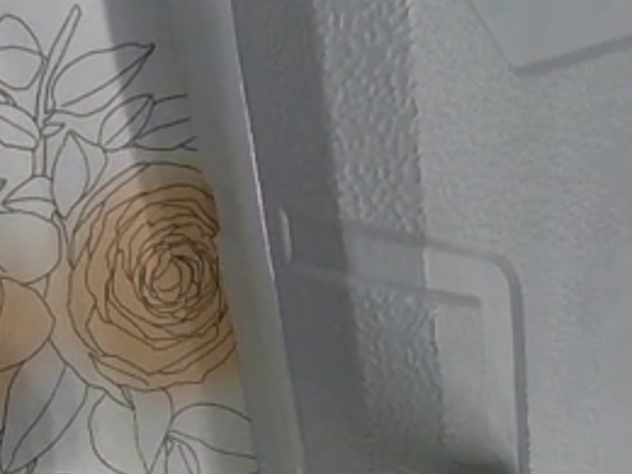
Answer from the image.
farther from lens, the surface at (x=8, y=241) or the surface at (x=309, y=81): the surface at (x=8, y=241)
the surface at (x=616, y=377) z-depth: 153 millimeters
depth at the surface at (x=416, y=431): 132 millimeters
estimated depth of the surface at (x=57, y=86): 141 millimeters
